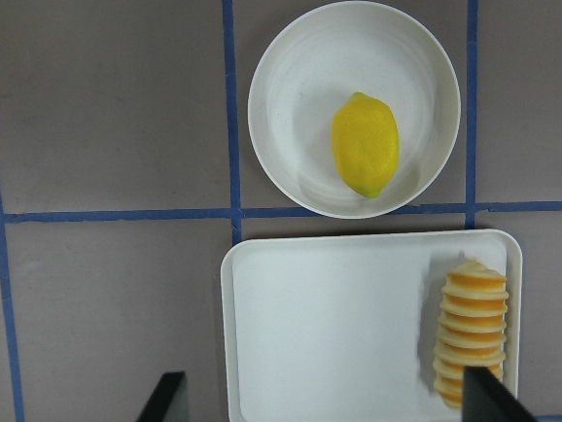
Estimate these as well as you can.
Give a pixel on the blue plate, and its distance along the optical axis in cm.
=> Not in view
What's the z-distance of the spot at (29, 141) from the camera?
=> Approx. 44.8 cm
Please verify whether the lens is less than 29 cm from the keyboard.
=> No keyboard in view
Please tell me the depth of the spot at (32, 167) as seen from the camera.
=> Approx. 45.1 cm
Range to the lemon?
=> Approx. 38.8 cm
